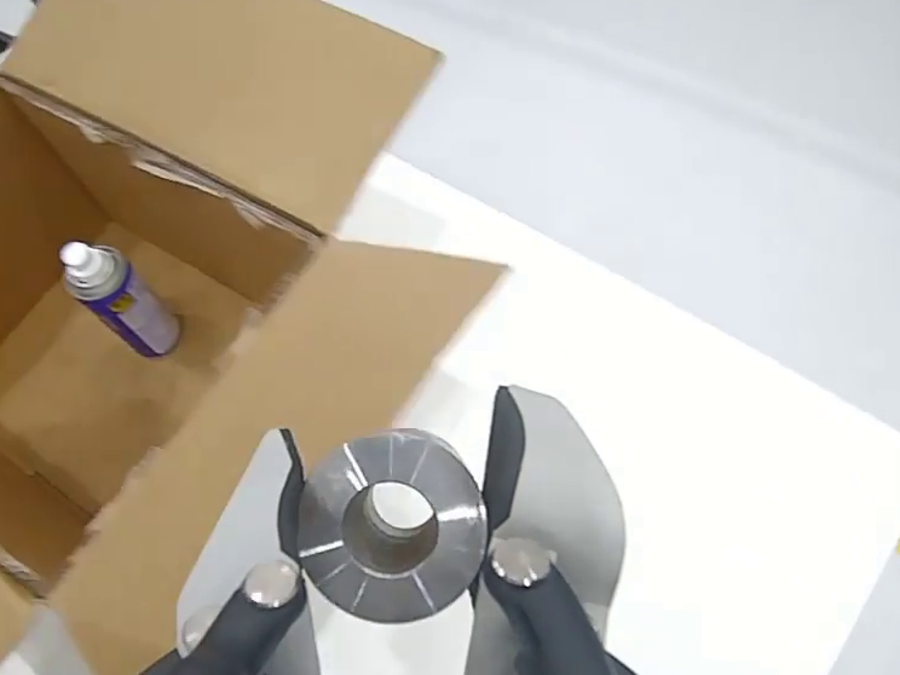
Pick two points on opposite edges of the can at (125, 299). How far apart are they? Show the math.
True span ≈ 11.2 cm
Edges: (65, 246), (175, 344)
Apparent span = √((175 − 65)² + (344 − 246)²) = 147 px
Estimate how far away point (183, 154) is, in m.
0.350
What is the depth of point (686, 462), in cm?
41.6
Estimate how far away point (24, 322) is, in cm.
51.0
